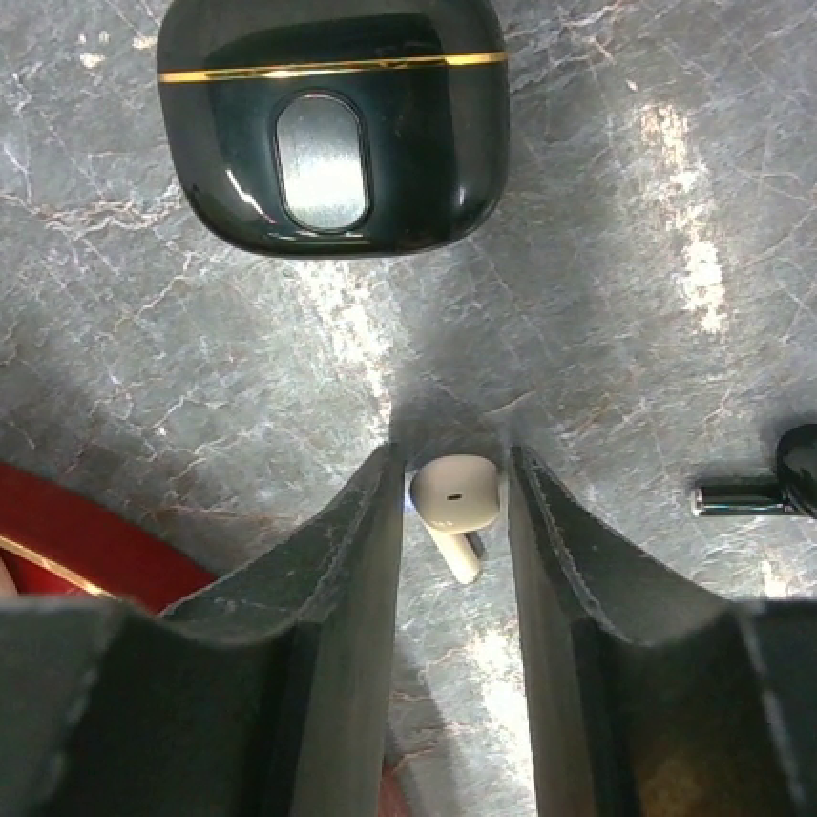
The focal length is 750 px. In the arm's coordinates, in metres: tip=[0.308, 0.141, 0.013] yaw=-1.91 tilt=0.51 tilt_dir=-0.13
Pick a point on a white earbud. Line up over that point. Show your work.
White earbud: pixel (455, 491)
Spot straight below the gripper: (456, 464)
Error right in the picture ≈ 0.001 m
Error up in the picture ≈ -0.002 m
Picture right, in the arm's axes = (cos(yaw), sin(yaw)) = (cos(-1.91), sin(-1.91)) = (-0.333, -0.943)
Picture up, in the arm's axes = (-sin(yaw), cos(yaw)) = (0.943, -0.333)
Move = error right · picture right + error up · picture up = 0.001 · (-0.333, -0.943) + (-0.002) · (0.943, -0.333) = (-0.002, 0.000) m
New position = tip + move = (0.308, 0.141) + (-0.002, 0.000) = (0.306, 0.141) m
Distance to move = √((-0.002)² + 0.000²) = 0.002 m
Lined up already (within 0.02 m)? 0.002 < 0.02, so yes
